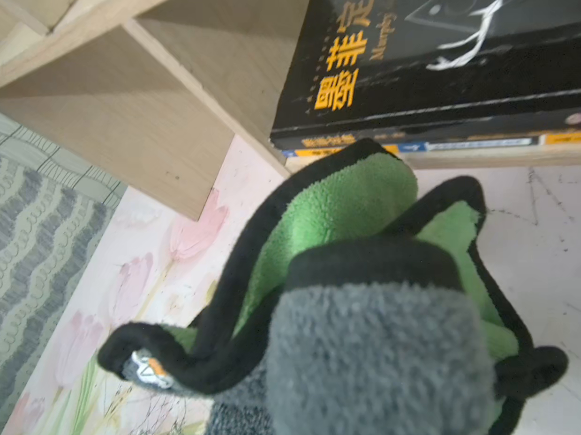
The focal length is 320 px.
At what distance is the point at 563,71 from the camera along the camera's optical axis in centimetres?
12.0

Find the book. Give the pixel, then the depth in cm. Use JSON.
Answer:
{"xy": [520, 30], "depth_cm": 13.8}

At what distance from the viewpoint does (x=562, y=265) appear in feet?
0.685

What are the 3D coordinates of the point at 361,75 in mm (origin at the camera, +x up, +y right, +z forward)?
(81, 44, 187)

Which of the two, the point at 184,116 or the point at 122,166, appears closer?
the point at 122,166

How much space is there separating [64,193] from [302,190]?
27.17 inches

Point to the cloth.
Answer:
(373, 371)

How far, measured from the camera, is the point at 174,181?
1.498ft

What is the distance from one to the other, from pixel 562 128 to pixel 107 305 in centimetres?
60.1

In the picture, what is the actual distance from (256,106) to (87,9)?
91 millimetres

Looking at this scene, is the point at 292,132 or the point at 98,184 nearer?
the point at 292,132

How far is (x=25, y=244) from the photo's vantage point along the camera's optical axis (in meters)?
0.596

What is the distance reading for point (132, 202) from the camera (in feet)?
2.107

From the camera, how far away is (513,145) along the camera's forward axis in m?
0.137

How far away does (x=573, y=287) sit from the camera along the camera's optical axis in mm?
200

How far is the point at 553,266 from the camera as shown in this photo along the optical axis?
0.696 feet

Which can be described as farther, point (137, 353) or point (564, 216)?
point (564, 216)

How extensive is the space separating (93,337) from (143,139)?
0.979 ft

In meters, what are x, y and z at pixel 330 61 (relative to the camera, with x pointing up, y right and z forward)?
(0.098, 0.028, 0.207)
